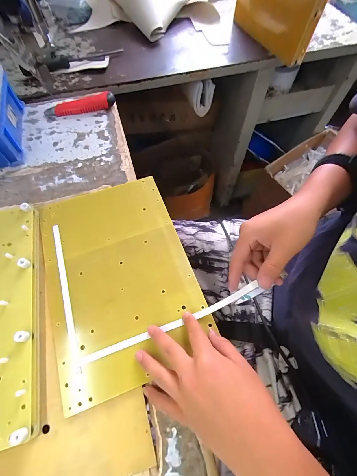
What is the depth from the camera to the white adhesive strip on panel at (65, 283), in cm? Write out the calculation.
Opposite edges: (54, 225), (76, 359)
Physical size parallel to the image plane ~ 19.0 cm
Size in the image = sqrt((76 - 54)**2 + (359 - 225)**2) = 136 px
Focal length ~ 230 px
Depth = focal length * physical size / size in the image = 230 * 19.0 / 136 = 32.1 cm
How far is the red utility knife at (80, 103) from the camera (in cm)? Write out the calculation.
Opposite edges: (44, 114), (115, 98)
Physical size parallel to the image plane ~ 15.4 cm
Size in the image = sqrt((115 - 44)**2 + (114 - 98)**2) = 73 px
Depth = focal length * physical size / size in the image = 230 * 15.4 / 73 = 48.5 cm
